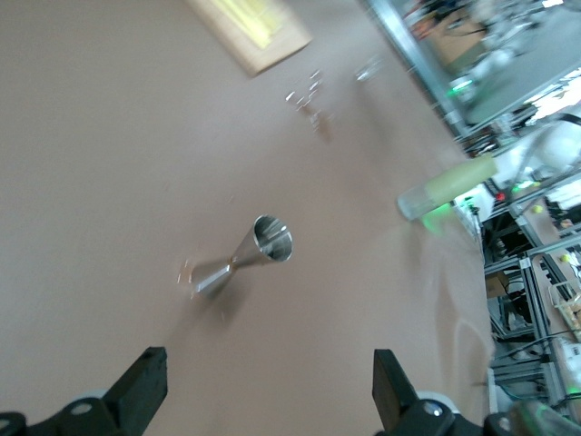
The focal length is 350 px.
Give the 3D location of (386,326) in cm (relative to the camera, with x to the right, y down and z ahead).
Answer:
(16.1, 18.1, 60.9)

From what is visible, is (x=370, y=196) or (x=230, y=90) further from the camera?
(x=370, y=196)

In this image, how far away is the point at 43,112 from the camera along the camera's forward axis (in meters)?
0.346

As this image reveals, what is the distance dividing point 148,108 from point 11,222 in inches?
8.62

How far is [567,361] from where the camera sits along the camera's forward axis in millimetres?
1508

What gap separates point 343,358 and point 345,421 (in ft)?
0.260

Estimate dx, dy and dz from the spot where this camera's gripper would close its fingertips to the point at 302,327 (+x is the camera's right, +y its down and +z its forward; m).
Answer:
(0.023, 0.078, 0.303)

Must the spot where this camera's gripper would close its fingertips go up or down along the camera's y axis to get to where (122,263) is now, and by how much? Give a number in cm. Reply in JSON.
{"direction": "up", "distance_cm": 2.2}

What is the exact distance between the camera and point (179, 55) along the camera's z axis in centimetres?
53.5

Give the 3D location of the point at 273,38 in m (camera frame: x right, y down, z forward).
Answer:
(-0.042, -0.394, 0.751)

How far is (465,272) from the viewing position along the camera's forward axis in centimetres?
102.5

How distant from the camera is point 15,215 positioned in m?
0.291

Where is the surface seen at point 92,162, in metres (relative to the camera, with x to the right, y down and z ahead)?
(-0.207, -0.062, 0.359)

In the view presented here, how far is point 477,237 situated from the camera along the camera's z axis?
4.137ft

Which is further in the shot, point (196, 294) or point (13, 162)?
point (196, 294)

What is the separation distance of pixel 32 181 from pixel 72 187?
3.1cm

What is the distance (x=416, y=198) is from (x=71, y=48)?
72.9 cm

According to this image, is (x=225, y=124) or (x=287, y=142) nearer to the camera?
(x=225, y=124)

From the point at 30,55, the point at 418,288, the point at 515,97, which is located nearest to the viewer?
the point at 30,55

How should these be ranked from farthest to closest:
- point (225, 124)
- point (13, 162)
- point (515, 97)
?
point (515, 97), point (225, 124), point (13, 162)

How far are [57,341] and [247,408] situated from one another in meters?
0.191

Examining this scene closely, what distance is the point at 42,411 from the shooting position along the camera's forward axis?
25.0 centimetres

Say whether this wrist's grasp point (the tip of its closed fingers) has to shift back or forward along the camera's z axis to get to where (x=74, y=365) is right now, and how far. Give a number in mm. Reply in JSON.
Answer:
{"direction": "forward", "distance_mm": 110}

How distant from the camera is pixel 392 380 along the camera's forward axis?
0.122 metres

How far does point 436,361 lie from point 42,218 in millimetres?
679

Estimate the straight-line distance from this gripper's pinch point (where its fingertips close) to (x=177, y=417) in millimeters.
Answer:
206

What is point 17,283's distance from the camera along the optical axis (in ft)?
0.892
